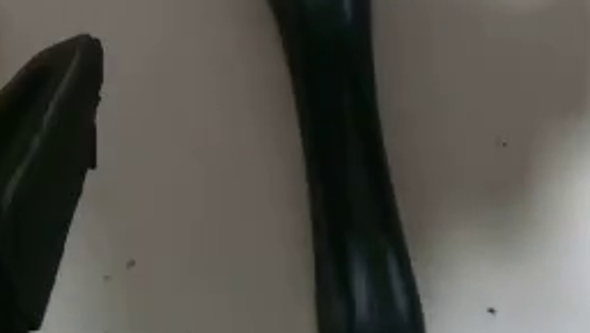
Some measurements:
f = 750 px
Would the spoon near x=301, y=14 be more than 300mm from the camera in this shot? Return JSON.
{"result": false}

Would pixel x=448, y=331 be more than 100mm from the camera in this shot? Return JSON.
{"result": true}

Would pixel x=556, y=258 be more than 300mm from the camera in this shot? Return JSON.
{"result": false}

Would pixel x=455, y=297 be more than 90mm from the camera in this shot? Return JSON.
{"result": true}

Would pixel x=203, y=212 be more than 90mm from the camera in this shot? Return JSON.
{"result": true}

